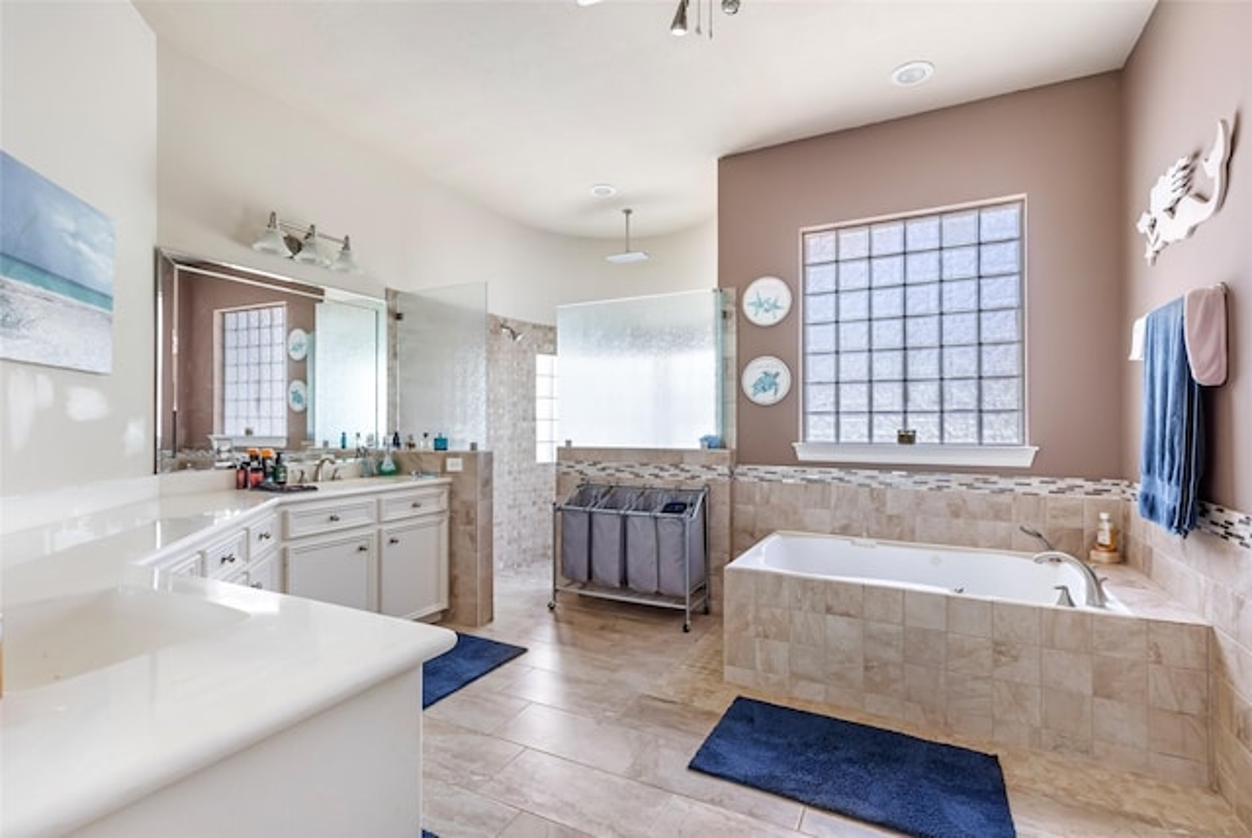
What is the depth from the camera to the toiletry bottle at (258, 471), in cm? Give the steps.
Edges: (256, 448), (258, 487)
Real size across the line of sight ≈ 20.0 cm
Apparent size = √((258 − 256)² + (487 − 448)²) = 39 px
Focal length ≈ 600 px
Distance = focal length × real size / apparent size = 600 × 20.0 / 39 = 307.7 cm
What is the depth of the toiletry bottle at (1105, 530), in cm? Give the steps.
Edges: (1108, 513), (1102, 552)
Real size across the line of sight ≈ 19.9 cm
Apparent size = √((1108 − 1102)² + (552 − 513)²) = 39 px
Distance = focal length × real size / apparent size = 600 × 19.9 / 39 = 306.2 cm
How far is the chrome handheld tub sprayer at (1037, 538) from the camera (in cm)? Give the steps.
Edges: (1019, 525), (1054, 550)
Real size across the line of sight ≈ 21.2 cm
Apparent size = √((1054 − 1019)² + (550 − 525)²) = 43 px
Distance = focal length × real size / apparent size = 600 × 21.2 / 43 = 295.8 cm
